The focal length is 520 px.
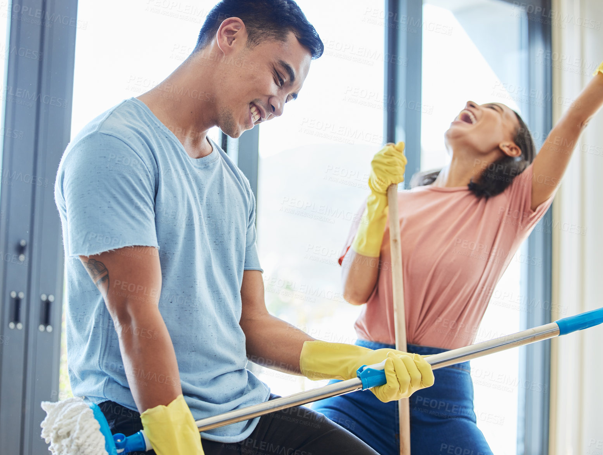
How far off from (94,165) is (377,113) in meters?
1.43

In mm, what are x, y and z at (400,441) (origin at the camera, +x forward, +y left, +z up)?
(1327, -256, -553)

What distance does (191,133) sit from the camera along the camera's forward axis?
100 cm

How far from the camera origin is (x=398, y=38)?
2.04 metres

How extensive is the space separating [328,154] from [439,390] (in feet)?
3.09

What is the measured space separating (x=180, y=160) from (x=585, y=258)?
2.05 meters

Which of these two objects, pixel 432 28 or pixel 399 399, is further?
pixel 432 28

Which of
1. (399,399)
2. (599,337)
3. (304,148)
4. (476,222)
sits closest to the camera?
(399,399)

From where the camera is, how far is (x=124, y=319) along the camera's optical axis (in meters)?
0.78

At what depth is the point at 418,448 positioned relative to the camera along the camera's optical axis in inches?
53.1

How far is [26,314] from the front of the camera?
4.47ft

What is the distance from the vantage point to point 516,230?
1.55 meters

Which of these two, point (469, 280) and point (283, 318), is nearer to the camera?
point (469, 280)

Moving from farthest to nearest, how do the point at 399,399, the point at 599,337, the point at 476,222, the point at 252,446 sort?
the point at 599,337 > the point at 476,222 > the point at 399,399 > the point at 252,446

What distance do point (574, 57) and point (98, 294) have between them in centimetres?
235

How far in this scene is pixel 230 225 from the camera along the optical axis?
3.32 ft

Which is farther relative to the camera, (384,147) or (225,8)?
(384,147)

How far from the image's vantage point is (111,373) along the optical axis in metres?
0.83

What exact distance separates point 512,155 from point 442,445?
91 centimetres

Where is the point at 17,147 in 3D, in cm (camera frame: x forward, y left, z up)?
(139, 76, 21)

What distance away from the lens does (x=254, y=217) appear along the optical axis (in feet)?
3.78

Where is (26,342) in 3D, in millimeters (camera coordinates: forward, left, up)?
(1359, 722, -301)

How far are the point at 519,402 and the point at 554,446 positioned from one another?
230mm
